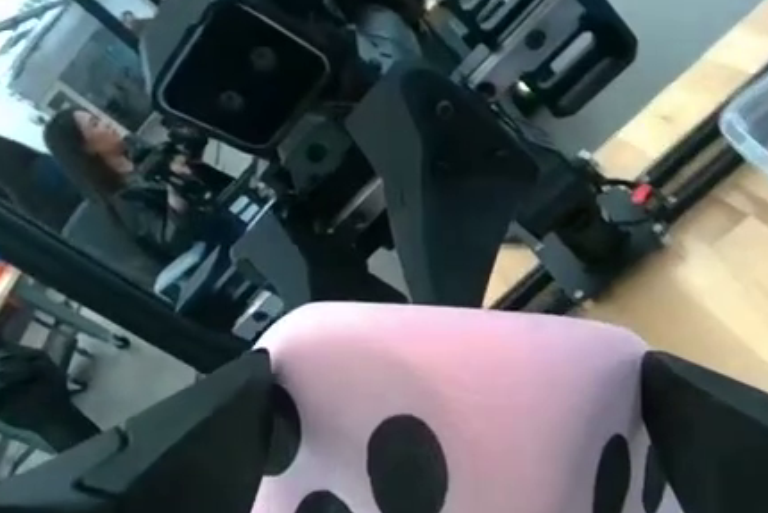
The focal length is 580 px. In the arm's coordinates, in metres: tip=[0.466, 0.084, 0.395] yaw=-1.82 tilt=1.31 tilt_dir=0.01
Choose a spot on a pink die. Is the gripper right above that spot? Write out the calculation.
Pink die: pixel (461, 488)
Where the gripper would land: (465, 375)
Gap right in the image: about -0.001 m
Gap up in the image: about -0.023 m
Image right, in the arm's axes = (cos(yaw), sin(yaw)) = (cos(-1.82), sin(-1.82)) = (-0.247, -0.969)
Image up, in the arm's axes = (-sin(yaw), cos(yaw)) = (0.969, -0.247)
Move = gap right * image right + gap up * image up = -0.001 * (-0.247, -0.969) + (-0.023) * (0.969, -0.247) = (-0.022, 0.007) m
New position = tip + move = (0.466, 0.084) + (-0.022, 0.007) = (0.444, 0.091) m
Length of the move = sqrt((-0.022)^2 + 0.007^2) = 0.023 m
Lined up (within 0.02 m)? 0.023 >= 0.02, so no
